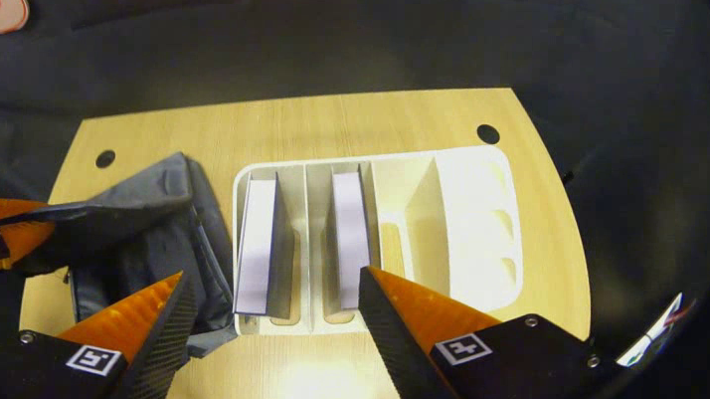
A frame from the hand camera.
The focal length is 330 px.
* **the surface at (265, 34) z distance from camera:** 0.460 metres.
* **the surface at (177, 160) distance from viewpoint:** 0.534 metres.
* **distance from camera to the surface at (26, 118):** 0.505 metres.
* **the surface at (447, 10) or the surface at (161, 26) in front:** The surface at (161, 26).
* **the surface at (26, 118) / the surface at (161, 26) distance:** 0.611 metres.
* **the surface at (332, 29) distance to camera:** 0.476 metres.
